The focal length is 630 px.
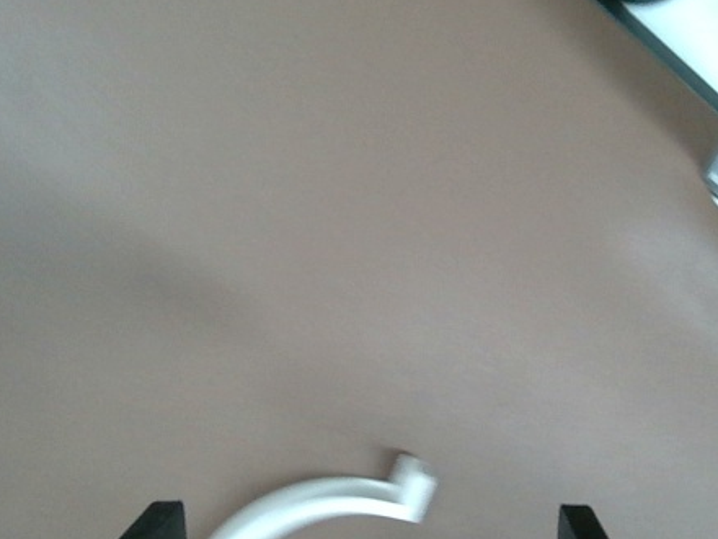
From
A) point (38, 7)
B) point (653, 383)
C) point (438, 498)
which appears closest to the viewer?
point (38, 7)

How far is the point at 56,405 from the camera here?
30.0cm

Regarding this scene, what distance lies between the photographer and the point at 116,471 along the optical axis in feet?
0.998

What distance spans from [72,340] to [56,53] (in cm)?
13.0

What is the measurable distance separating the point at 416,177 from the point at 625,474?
210 mm

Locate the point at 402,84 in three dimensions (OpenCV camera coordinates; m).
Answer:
(0.023, -0.094, 0.327)

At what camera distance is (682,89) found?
0.356 meters

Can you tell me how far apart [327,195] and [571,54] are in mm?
157

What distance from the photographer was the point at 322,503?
301 millimetres

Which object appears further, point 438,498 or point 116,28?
point 438,498

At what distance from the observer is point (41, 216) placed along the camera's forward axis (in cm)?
29.9

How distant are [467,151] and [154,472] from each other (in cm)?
22.5

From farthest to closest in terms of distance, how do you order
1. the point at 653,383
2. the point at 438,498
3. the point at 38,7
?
the point at 653,383, the point at 438,498, the point at 38,7

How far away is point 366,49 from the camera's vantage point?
32.4 centimetres

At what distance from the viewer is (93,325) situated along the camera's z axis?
30.3 centimetres

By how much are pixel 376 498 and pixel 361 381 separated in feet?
0.192

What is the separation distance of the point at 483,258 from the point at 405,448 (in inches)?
4.28

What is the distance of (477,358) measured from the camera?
1.099ft

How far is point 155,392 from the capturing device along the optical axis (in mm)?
307

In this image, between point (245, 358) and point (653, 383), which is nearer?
point (245, 358)

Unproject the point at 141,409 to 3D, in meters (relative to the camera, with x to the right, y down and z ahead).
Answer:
(-0.103, 0.067, 0.306)

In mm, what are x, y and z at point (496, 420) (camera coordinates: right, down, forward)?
(76, 83, 337)

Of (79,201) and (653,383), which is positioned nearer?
(79,201)
